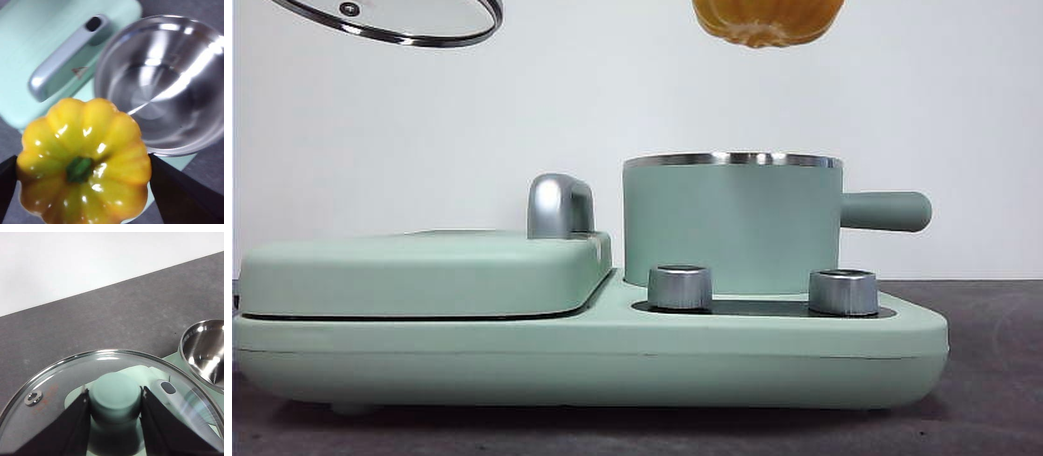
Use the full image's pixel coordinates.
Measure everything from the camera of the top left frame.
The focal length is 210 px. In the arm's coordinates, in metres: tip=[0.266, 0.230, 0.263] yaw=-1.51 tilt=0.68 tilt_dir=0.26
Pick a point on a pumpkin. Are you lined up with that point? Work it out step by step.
Pumpkin: pixel (85, 160)
Spot straight below the gripper: (83, 161)
Offset right in the picture ~ 0.004 m
Offset up in the picture ~ 0.000 m
Picture right, in the arm's axes = (cos(yaw), sin(yaw)) = (cos(-1.51), sin(-1.51)) = (0.061, -0.998)
Picture up, in the arm's axes = (-sin(yaw), cos(yaw)) = (0.998, 0.061)
Move = offset right * picture right + offset up * picture up = 0.004 * (0.061, -0.998) + 0.000 * (0.998, 0.061) = (0.000, -0.004) m
Goal = tip + move = (0.266, 0.230) + (0.000, -0.004) = (0.266, 0.226) m
Length of the move = sqrt(0.000**2 + (-0.004)**2) = 0.004 m
Lined up (within 0.02 m)? 0.004 < 0.02, so yes
